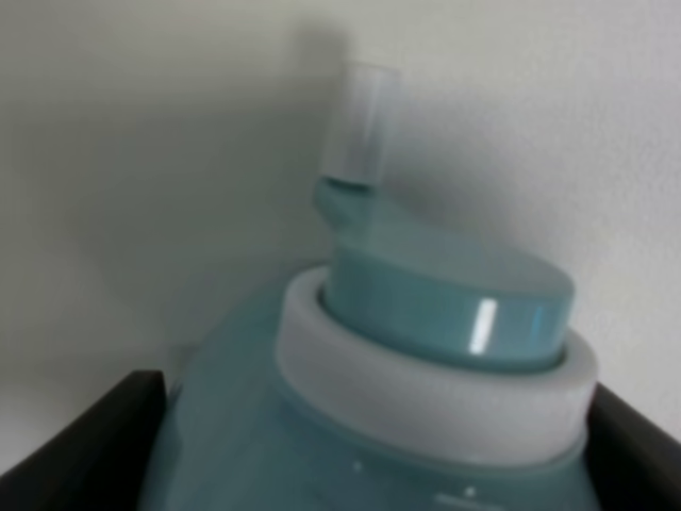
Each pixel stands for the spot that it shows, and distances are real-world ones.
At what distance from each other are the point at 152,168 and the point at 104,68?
0.065 ft

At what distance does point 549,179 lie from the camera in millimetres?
129

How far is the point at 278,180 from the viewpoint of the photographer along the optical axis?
126 mm

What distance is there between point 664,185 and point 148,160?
3.99 inches

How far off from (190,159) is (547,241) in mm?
73

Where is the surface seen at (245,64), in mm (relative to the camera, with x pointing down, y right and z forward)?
(-36, -18, 121)

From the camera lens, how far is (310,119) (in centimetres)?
12.4

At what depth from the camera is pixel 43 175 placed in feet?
0.410

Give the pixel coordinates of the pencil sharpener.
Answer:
(426,373)

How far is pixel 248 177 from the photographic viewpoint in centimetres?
12.6

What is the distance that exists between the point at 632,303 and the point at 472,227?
3.8cm

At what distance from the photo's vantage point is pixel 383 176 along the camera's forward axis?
0.127 meters

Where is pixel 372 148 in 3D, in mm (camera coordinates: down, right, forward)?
(-21, 6, 125)

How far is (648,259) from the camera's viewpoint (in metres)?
0.134

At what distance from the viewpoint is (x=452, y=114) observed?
4.92 inches
